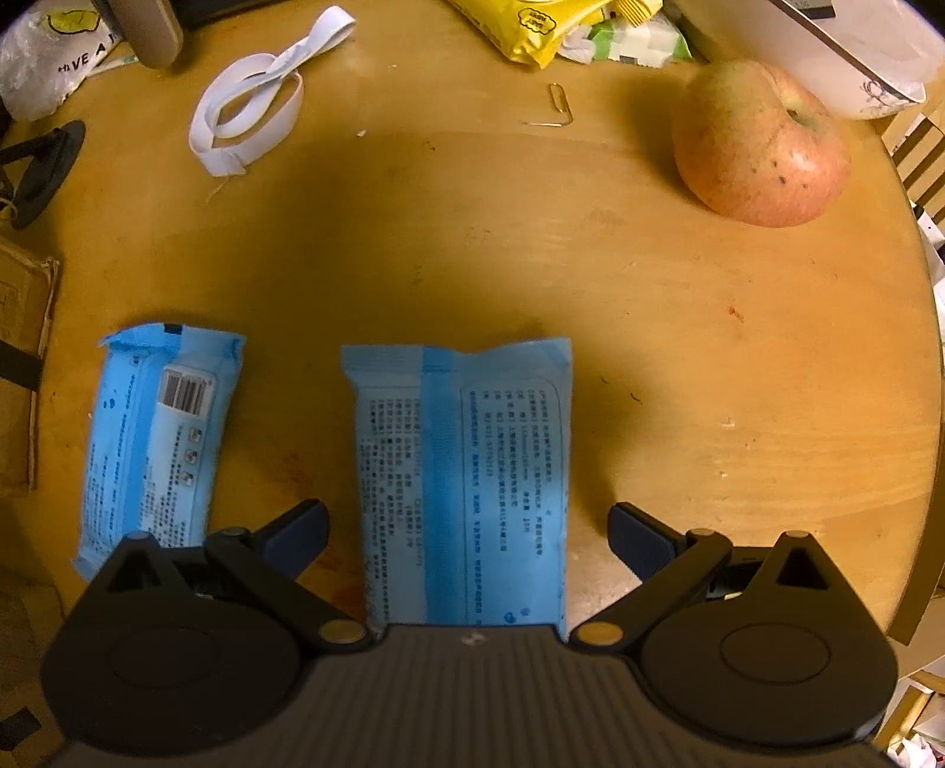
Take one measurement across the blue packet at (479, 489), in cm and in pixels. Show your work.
Real size: about 6.5 cm
Edge pixels: (359, 494), (568, 487)
Size in pixels = sqrt((568 - 359)^2 + (494 - 487)^2) = 209 px
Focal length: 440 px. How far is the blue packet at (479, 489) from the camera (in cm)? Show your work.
Distance = focal length * real size / size in pixels = 440 * 6.5 / 209 = 13.7 cm
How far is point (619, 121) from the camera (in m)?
0.168
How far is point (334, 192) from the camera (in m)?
0.163
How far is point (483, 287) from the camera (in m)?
0.159
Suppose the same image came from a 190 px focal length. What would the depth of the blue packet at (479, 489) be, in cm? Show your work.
Distance = focal length * real size / size in pixels = 190 * 6.5 / 209 = 5.9 cm
